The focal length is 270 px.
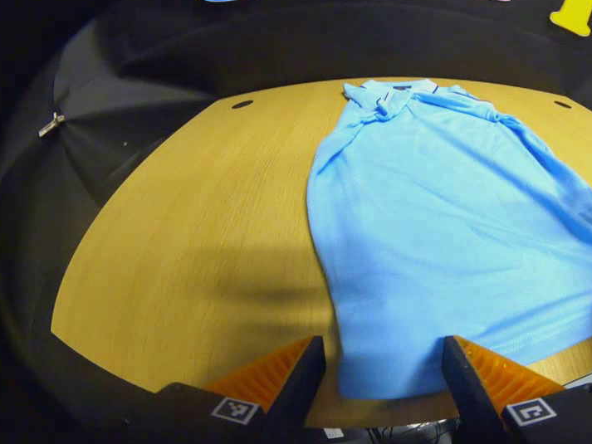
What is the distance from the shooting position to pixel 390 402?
0.107 meters

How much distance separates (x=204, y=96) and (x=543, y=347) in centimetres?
84.9

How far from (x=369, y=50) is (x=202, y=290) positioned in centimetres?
64.4

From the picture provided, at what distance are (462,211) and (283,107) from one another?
0.418m

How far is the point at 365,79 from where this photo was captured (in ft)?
1.846

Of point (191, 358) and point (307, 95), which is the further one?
point (307, 95)

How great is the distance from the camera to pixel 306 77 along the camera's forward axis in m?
0.594

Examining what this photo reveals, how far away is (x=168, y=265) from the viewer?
0.746 feet

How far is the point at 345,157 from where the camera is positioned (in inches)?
11.11

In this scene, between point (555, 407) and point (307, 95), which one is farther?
point (307, 95)

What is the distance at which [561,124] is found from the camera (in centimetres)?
29.0

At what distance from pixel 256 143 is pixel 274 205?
0.166 meters

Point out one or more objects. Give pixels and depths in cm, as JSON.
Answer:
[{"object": "bench", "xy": [188, 242], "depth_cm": 24.5}]

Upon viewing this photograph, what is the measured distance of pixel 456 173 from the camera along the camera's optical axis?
0.742ft

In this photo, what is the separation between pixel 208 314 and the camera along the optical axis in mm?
180

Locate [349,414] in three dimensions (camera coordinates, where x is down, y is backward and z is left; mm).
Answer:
(119, -108, -18)

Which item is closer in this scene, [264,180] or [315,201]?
[315,201]

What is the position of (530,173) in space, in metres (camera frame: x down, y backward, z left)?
(-0.068, -0.202, -0.249)
